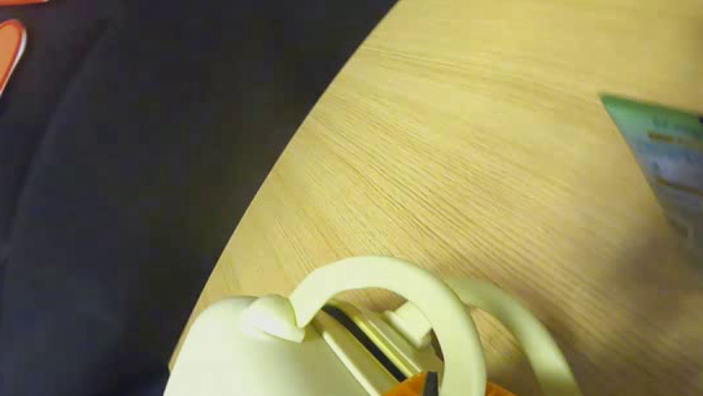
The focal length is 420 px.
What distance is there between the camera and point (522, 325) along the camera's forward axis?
12.1cm

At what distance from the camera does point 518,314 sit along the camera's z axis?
4.86 inches

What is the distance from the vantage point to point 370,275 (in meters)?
0.133

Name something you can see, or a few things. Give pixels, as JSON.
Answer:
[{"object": "wooden table", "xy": [502, 157]}, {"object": "small cream suitcase", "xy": [241, 390]}]

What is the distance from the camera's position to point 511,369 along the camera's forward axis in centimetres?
15.3

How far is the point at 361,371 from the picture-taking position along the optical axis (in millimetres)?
136

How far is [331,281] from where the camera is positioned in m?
0.141
